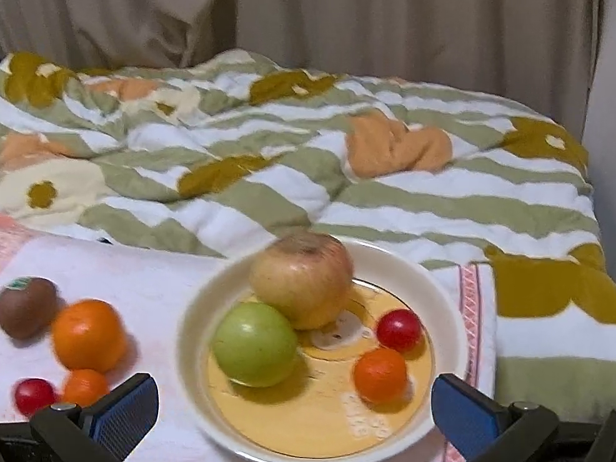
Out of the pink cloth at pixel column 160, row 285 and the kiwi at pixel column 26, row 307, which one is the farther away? The pink cloth is the more distant one.
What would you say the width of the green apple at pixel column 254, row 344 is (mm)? Around 53 millimeters, I'd say.
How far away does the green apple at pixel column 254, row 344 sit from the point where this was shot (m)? 0.284 meters from the camera.
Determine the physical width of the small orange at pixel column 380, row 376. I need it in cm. roughly 3.6 centimeters
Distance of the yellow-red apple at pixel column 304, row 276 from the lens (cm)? 30.8 centimeters, roughly.
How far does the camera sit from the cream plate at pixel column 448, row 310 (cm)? 31.7 centimeters, roughly.
